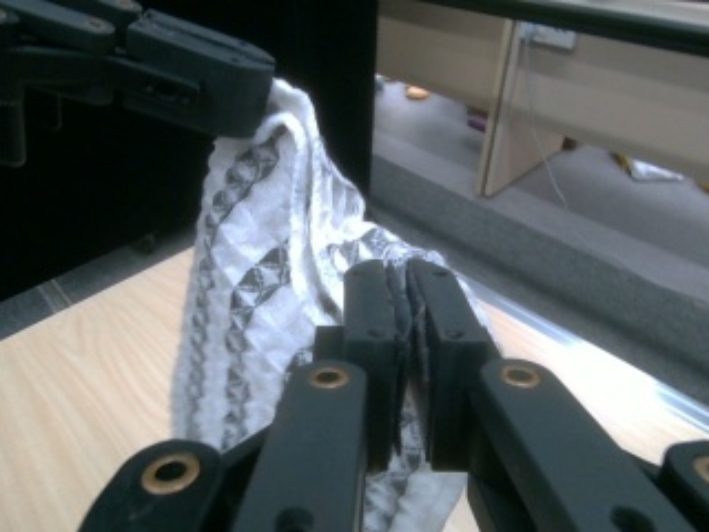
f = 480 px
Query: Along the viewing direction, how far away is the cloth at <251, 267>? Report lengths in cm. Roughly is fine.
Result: About 13 cm.
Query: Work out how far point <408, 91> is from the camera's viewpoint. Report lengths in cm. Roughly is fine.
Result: About 252 cm.
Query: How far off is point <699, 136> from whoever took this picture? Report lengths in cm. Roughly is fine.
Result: About 125 cm.
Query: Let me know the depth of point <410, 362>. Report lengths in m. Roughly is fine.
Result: About 0.09 m.
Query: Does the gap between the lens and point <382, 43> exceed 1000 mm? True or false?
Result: True.
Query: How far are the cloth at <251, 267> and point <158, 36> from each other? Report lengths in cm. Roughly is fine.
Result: About 7 cm.
